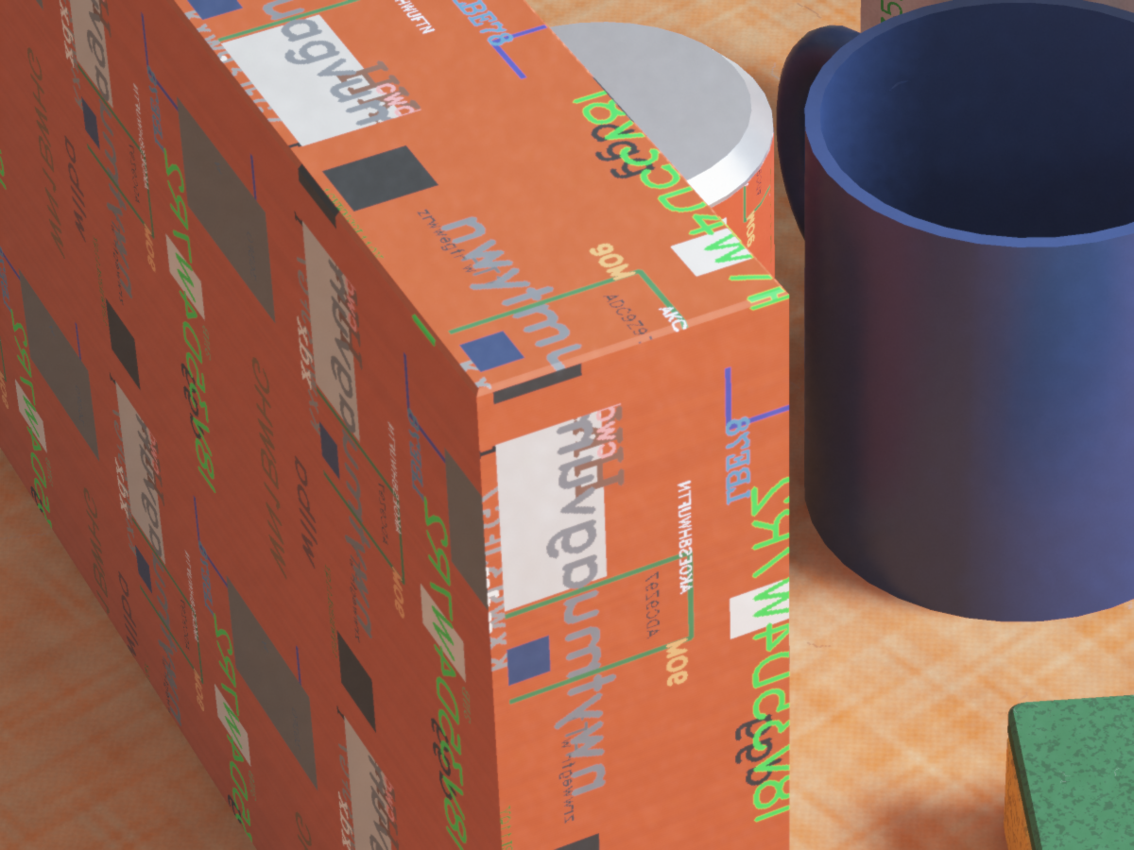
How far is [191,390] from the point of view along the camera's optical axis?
811mm

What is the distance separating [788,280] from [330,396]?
0.948ft

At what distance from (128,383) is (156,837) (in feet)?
0.297

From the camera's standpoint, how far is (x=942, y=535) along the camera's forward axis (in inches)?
35.68

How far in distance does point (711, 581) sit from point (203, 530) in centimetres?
15.2

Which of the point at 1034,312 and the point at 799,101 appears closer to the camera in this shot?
the point at 1034,312

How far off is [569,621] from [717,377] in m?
0.046

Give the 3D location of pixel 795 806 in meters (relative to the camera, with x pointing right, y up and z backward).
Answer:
(0.044, -0.074, -0.877)

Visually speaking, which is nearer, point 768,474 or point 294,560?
point 768,474

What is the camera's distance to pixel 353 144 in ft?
2.345

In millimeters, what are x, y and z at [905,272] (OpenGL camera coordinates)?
(65, 29, -871)

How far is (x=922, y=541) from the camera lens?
35.82 inches

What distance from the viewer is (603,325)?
676 mm

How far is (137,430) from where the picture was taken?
855 millimetres

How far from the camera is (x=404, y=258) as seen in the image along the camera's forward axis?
2.267 ft

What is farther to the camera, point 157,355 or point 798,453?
point 798,453

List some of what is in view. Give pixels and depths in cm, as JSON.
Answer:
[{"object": "mug", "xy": [964, 331], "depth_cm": 87.2}]

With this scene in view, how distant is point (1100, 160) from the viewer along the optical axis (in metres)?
0.940
